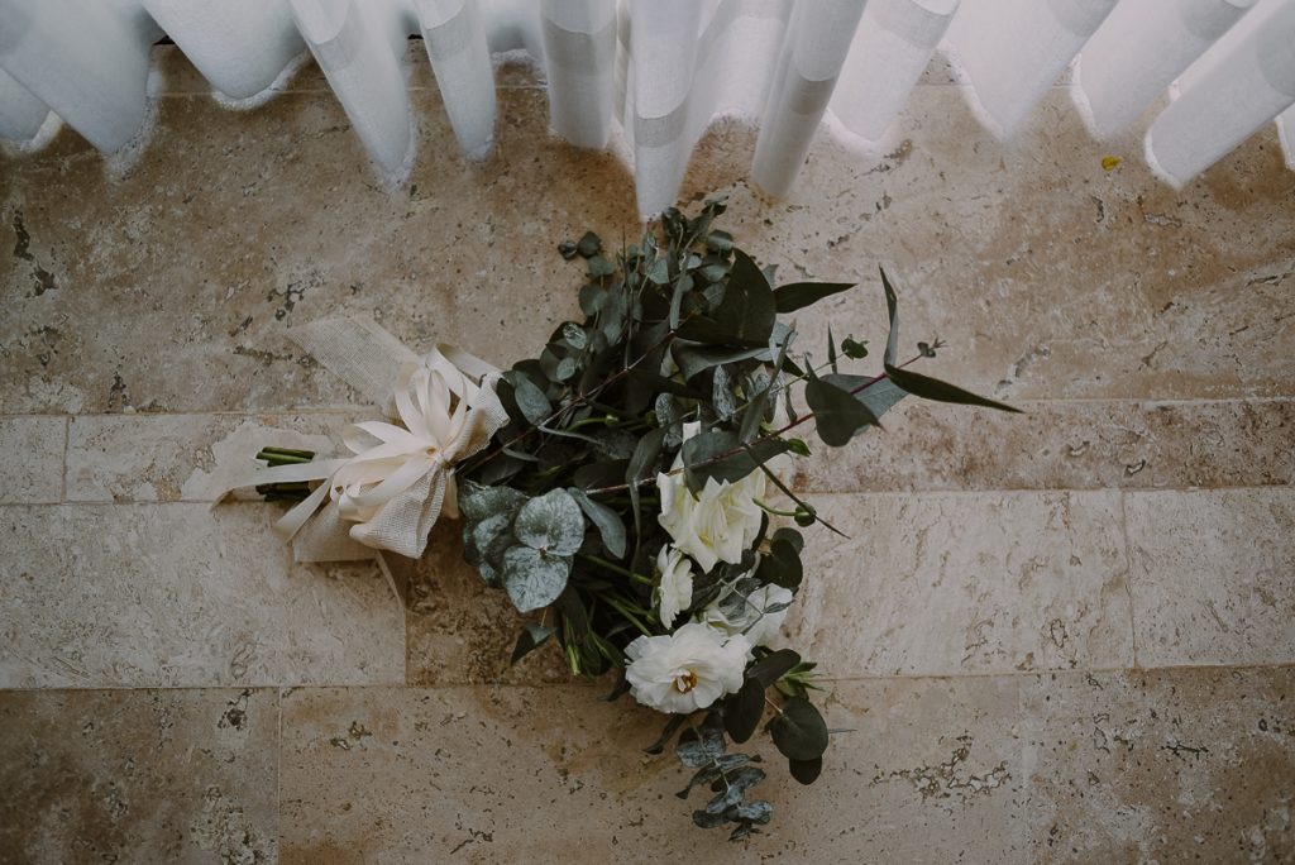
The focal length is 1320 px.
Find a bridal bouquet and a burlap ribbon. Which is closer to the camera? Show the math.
Bridal bouquet: pixel (629, 486), depth ~ 84.1 cm
Burlap ribbon: pixel (382, 449), depth ~ 93.8 cm
Depths: 84.1 < 93.8
Closer to the camera: bridal bouquet
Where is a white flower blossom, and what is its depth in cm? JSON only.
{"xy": [711, 515], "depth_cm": 82.4}
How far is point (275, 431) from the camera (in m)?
1.042
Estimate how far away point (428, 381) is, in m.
0.951
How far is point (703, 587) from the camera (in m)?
0.873
